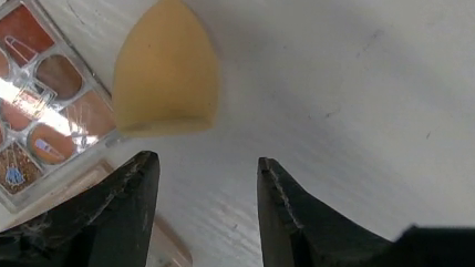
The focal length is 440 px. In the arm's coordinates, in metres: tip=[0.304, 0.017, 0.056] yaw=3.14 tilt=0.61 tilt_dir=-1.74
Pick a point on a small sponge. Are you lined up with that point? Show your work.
Small sponge: pixel (164, 93)
Going straight down, the gripper lands at: (197, 125)
Error right in the image ≈ -0.014 m
Error up in the image ≈ 0.024 m
Image right, in the arm's axes = (cos(yaw), sin(yaw)) = (cos(3.14), sin(3.14)) = (-1.000, 0.002)
Image up, in the arm's axes = (-sin(yaw), cos(yaw)) = (-0.002, -1.000)
Move = error right × image right + error up × image up = -0.014 × (-1.000, 0.002) + 0.024 × (-0.002, -1.000) = (0.014, -0.024) m
Target = tip + move = (0.304, 0.017) + (0.014, -0.024) = (0.318, -0.007) m
Length of the move = √(0.014² + (-0.024)²) = 0.028 m
Lined up (within 0.02 m)? 0.028 ≥ 0.02, so no
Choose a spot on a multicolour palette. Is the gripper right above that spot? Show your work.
Multicolour palette: pixel (9, 95)
Going straight down, the gripper lands at: (197, 125)
Error right in the image ≈ -0.078 m
Error up in the image ≈ 0.016 m
Image right, in the arm's axes = (cos(yaw), sin(yaw)) = (cos(3.14), sin(3.14)) = (-1.000, 0.002)
Image up, in the arm's axes = (-sin(yaw), cos(yaw)) = (-0.002, -1.000)
Move = error right × image right + error up × image up = -0.078 × (-1.000, 0.002) + 0.016 × (-0.002, -1.000) = (0.078, -0.016) m
Target = tip + move = (0.304, 0.017) + (0.078, -0.016) = (0.382, 0.001) m
Length of the move = √(0.078² + (-0.016)²) = 0.080 m
Lined up (within 0.02 m)? 0.080 ≥ 0.02, so no
